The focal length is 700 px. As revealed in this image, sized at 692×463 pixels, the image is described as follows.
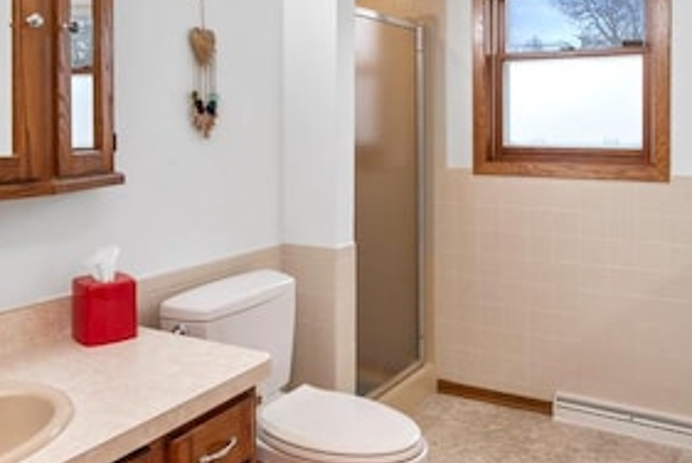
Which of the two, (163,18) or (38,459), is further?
(163,18)

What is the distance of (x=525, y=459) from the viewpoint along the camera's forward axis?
2.83 meters

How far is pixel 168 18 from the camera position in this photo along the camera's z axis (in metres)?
2.02

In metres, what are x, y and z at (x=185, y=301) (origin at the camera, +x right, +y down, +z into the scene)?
(-0.46, 0.19, 2.00)

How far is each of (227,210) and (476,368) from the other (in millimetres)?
1604

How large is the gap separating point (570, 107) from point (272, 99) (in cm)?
141

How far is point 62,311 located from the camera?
180 cm

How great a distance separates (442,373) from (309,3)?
1.91 m

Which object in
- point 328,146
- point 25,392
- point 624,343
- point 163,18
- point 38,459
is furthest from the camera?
point 624,343

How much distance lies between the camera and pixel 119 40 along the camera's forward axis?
188 centimetres

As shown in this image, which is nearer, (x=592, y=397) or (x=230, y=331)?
(x=230, y=331)

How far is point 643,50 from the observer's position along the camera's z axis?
2.90 m

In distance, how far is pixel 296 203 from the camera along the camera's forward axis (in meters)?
2.57

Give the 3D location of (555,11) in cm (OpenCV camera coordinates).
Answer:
(95, -101, 308)

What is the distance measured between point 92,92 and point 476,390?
236 cm

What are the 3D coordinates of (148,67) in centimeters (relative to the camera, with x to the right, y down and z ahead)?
(-58, -49, 198)

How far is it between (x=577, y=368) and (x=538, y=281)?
391 mm

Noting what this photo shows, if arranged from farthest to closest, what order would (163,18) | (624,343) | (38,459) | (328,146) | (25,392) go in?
(624,343), (328,146), (163,18), (25,392), (38,459)

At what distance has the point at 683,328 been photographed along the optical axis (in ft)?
9.57

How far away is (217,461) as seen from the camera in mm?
1562

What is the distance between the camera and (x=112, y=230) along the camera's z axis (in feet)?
6.34

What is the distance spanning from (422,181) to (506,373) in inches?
37.5

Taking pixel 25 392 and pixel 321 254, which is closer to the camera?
pixel 25 392
